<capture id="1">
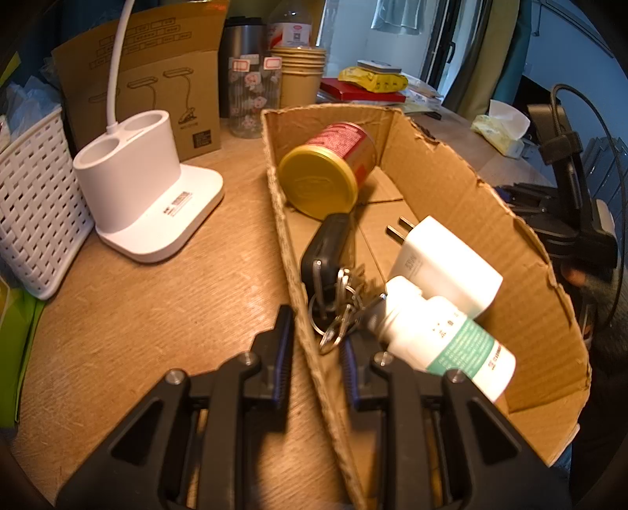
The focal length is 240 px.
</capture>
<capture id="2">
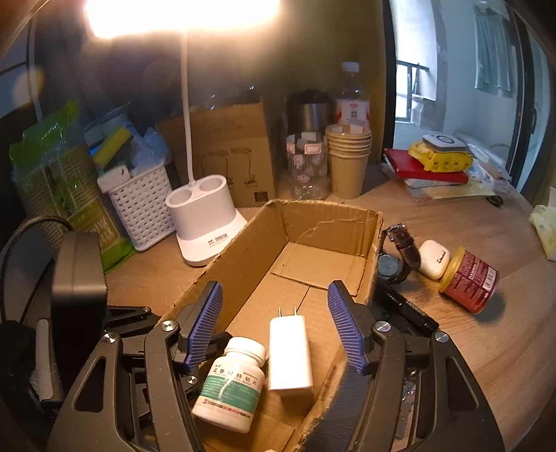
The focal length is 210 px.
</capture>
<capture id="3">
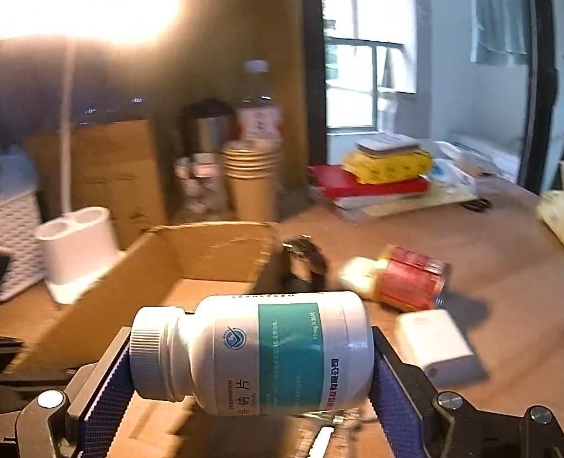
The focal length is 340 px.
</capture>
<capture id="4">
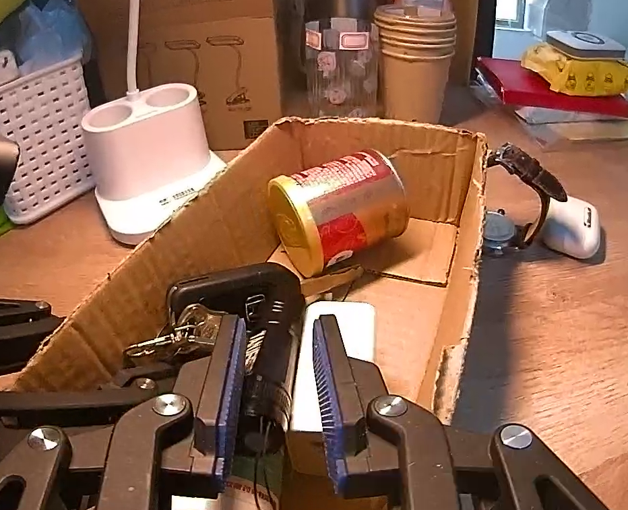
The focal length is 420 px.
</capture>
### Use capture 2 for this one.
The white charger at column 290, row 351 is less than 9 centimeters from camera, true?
No.

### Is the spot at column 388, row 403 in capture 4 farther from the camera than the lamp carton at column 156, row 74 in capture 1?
No.

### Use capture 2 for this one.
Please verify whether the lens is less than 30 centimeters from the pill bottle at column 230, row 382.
Yes.

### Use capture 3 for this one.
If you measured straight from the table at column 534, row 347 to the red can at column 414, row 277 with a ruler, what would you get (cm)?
14.3 centimeters.

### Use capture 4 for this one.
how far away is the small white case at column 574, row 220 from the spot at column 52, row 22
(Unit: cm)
42.6 centimeters.

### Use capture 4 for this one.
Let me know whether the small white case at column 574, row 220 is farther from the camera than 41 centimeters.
No.

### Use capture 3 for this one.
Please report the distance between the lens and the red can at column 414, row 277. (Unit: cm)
27.7 centimeters.

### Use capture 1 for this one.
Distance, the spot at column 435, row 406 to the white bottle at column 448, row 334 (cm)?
3.2 centimeters.

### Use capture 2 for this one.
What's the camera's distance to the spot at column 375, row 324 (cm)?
7.4 centimeters.

